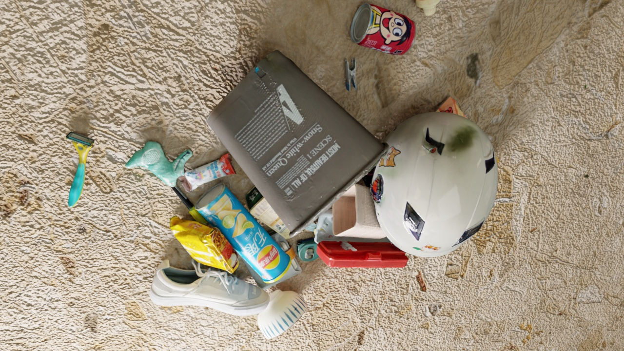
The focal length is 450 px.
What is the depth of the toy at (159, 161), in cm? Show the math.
Endpoints: (135, 152), (183, 173)
Real size ≈ 9.2 cm
Apparent size = √((183 − 135)² + (173 − 152)²) = 52 px
Distance from the camera = focal length × real size ÷ apparent size = 450 × 9.2 ÷ 52 = 79.6 cm
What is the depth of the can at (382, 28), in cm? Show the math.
Endpoints: (352, 19), (413, 40)
Real size ≈ 10.8 cm
Apparent size = √((413 − 352)² + (40 − 19)²) = 65 px
Distance from the camera = focal length × real size ÷ apparent size = 450 × 10.8 ÷ 65 = 74.8 cm
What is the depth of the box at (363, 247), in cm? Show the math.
Endpoints: (317, 222), (405, 266)
Real size ≈ 20.7 cm
Apparent size = √((405 − 317)² + (266 − 222)²) = 98 px
Distance from the camera = focal length × real size ÷ apparent size = 450 × 20.7 ÷ 98 = 95.1 cm
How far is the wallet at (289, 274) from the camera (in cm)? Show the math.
Endpoints: (250, 274), (292, 249)
Real size ≈ 10.4 cm
Apparent size = √((292 − 250)² + (274 − 249)²) = 49 px
Distance from the camera = focal length × real size ÷ apparent size = 450 × 10.4 ÷ 49 = 95.5 cm
